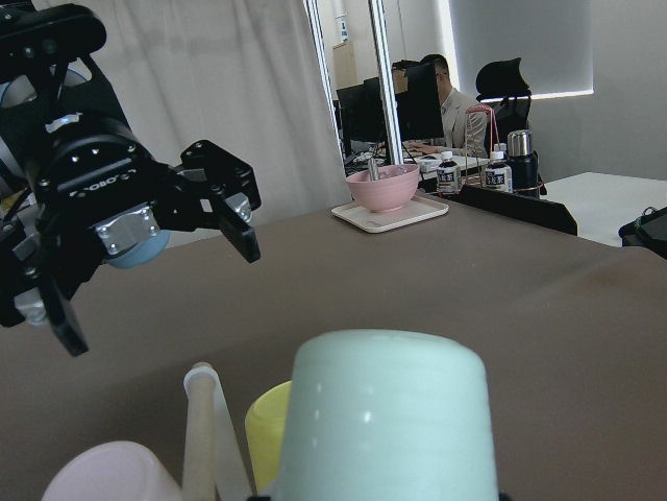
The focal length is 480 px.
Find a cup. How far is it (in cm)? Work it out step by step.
Position in the image: (390, 416)
Opposite edges: (288, 415), (489, 415)
Span in pixels = 489 - 288 = 201 px
Actual span: about 5.1 cm
Distance from the camera = focal length * actual span / span in pixels = 480 * 5.1 / 201 = 12.2 cm
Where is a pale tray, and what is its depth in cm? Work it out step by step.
Position in the image: (420, 209)
Opposite edges: (344, 219), (447, 209)
Span in pixels = sqrt((447 - 344)^2 + (219 - 209)^2) = 103 px
Actual span: about 25.6 cm
Distance from the camera = focal length * actual span / span in pixels = 480 * 25.6 / 103 = 119.3 cm
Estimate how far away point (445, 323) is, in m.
0.65
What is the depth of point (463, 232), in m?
0.99
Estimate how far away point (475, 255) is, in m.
0.86
